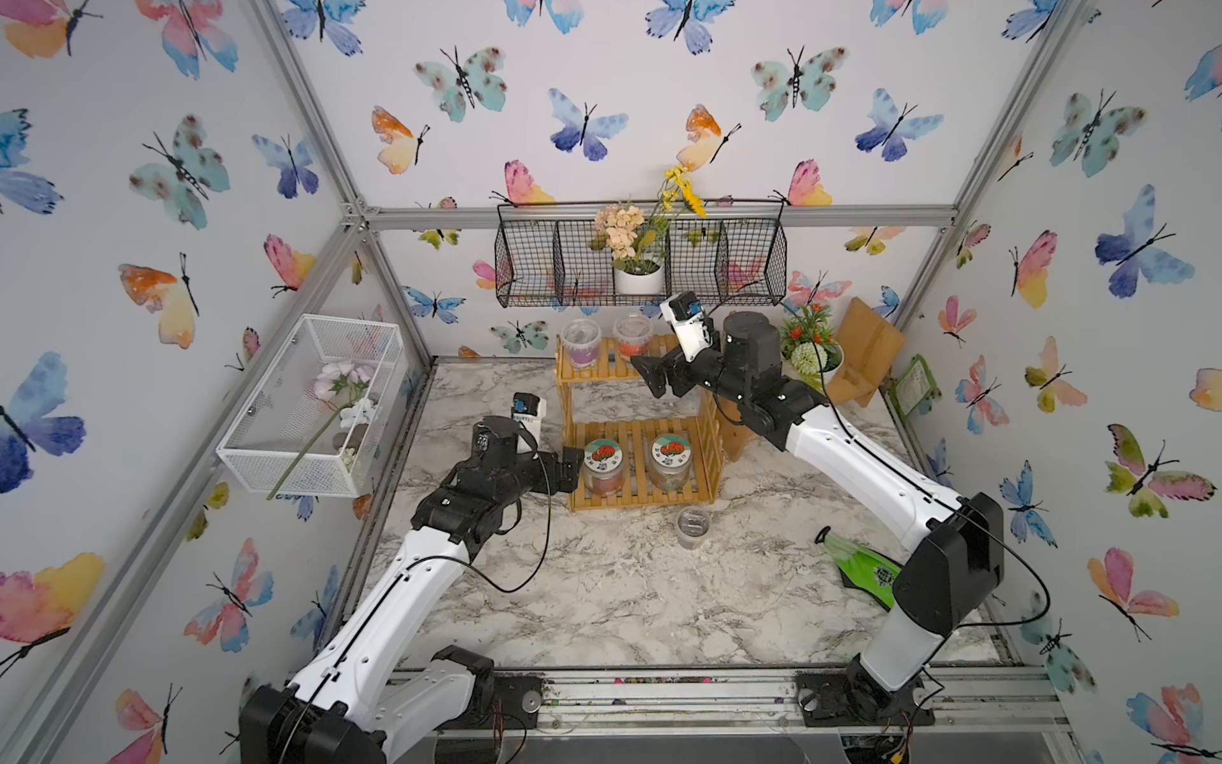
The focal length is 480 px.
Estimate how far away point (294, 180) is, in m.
0.811
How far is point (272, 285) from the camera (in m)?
0.773
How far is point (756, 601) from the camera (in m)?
0.858
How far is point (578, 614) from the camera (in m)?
0.841
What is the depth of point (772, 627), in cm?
82.9
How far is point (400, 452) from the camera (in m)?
1.118
